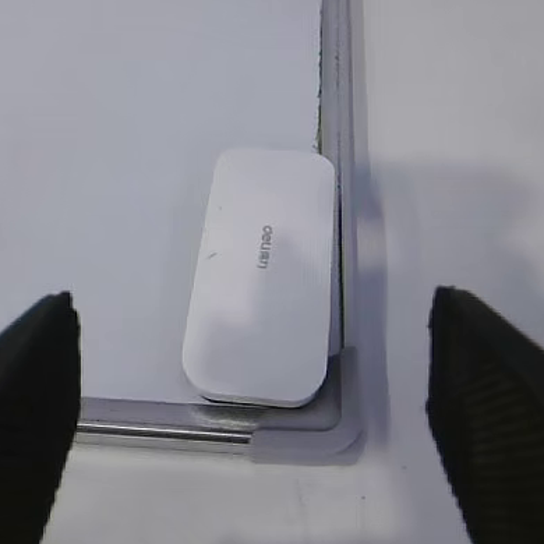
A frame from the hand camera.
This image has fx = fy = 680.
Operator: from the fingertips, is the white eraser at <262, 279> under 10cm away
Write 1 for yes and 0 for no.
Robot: 0
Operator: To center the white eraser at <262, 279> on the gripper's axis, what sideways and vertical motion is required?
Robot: right by 0.8cm, down by 8.8cm
